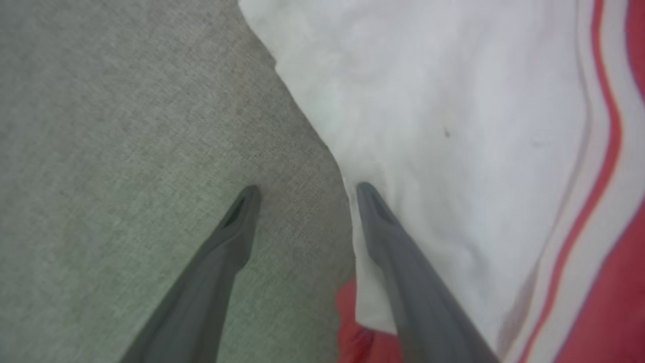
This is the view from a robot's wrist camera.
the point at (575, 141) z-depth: 10 centimetres
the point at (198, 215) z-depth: 10 centimetres
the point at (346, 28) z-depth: 10 centimetres
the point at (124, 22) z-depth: 9 centimetres
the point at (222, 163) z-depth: 10 centimetres
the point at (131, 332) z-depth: 10 centimetres
